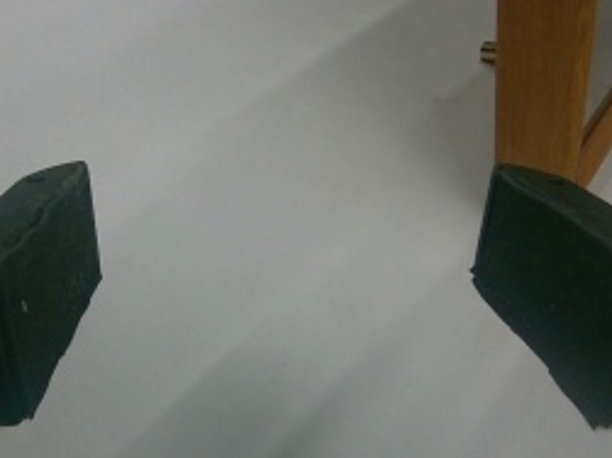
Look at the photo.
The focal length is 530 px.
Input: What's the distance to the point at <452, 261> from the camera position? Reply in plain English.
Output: In camera coordinates, the point at <452, 261> has a depth of 17.0 cm.
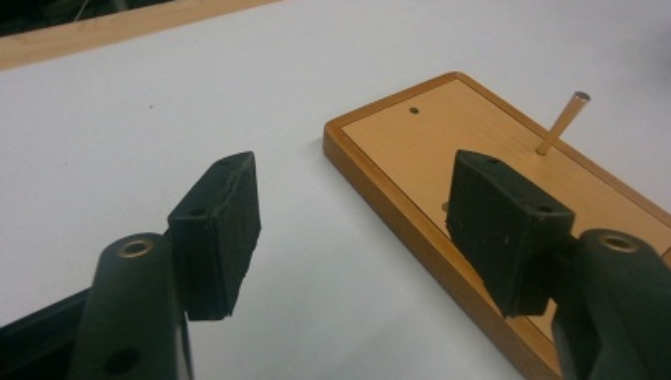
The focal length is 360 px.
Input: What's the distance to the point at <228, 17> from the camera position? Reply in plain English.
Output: In camera coordinates, the point at <228, 17> has a depth of 34.3 cm.
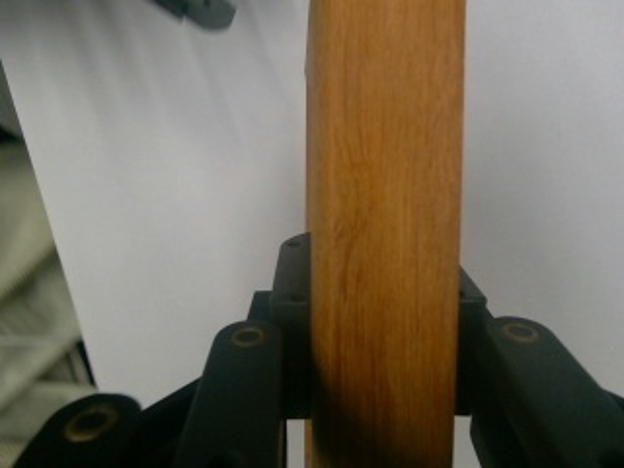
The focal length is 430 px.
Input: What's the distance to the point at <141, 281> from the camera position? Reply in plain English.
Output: In camera coordinates, the point at <141, 281> has a depth of 24.5 cm.
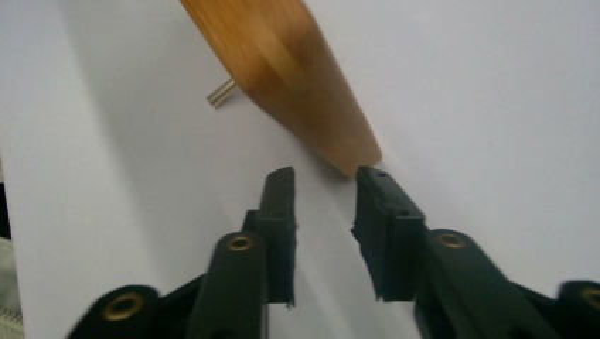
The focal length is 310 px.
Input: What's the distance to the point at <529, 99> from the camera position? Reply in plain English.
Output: In camera coordinates, the point at <529, 99> has a depth of 19.6 cm.
